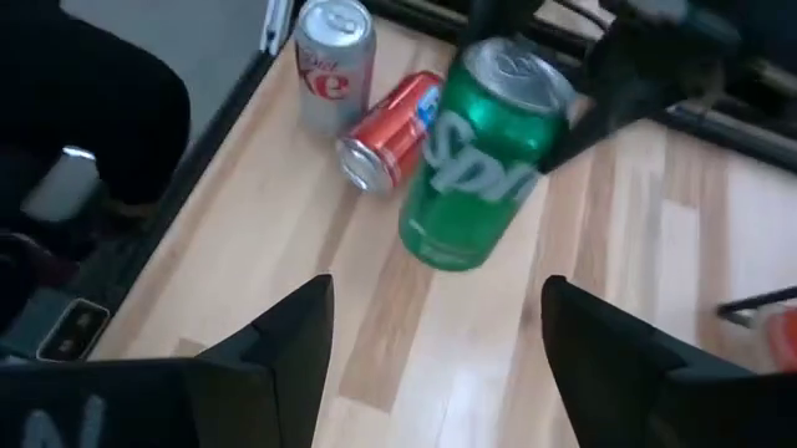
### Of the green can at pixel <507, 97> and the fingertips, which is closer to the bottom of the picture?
The fingertips

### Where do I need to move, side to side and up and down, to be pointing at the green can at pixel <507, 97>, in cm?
Right by 3.6cm; up by 4.7cm

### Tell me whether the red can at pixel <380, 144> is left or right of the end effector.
Left

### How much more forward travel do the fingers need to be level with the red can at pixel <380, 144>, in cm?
25.3cm

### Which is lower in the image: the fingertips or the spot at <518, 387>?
The spot at <518, 387>

